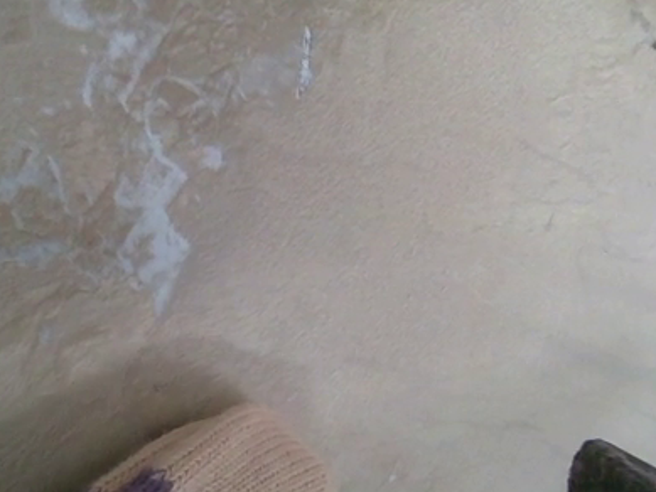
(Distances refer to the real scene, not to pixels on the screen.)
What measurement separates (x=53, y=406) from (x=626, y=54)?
7.78 inches

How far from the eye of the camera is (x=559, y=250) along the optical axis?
0.732 ft

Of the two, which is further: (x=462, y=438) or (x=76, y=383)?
(x=462, y=438)

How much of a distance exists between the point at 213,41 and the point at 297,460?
0.08m

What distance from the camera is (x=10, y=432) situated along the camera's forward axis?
0.319 feet

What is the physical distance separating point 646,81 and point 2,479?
22.6 cm

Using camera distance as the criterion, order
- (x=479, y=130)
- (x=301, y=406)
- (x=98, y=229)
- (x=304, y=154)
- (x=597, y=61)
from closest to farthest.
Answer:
(x=98, y=229) < (x=304, y=154) < (x=301, y=406) < (x=479, y=130) < (x=597, y=61)

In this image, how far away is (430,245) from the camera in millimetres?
168

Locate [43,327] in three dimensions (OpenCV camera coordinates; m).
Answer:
(-0.044, 0.013, 0.097)

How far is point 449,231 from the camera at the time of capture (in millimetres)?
172

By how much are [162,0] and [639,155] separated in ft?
0.67

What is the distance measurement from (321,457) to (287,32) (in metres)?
0.10

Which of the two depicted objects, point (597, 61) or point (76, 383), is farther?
point (597, 61)

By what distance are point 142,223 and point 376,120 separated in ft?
0.19

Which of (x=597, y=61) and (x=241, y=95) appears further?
(x=597, y=61)

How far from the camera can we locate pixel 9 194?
0.09m

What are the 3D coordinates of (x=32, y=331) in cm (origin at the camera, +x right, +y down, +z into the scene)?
(-4.5, 1.3, 9.6)

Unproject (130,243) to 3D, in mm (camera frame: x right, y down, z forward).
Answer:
(-32, 0, 104)

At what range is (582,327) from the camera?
25.8 cm

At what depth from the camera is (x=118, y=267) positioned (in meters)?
0.10

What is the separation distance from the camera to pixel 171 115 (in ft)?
0.34

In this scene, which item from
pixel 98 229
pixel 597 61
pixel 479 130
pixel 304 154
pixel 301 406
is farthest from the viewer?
pixel 597 61

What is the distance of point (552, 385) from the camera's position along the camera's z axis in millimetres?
253
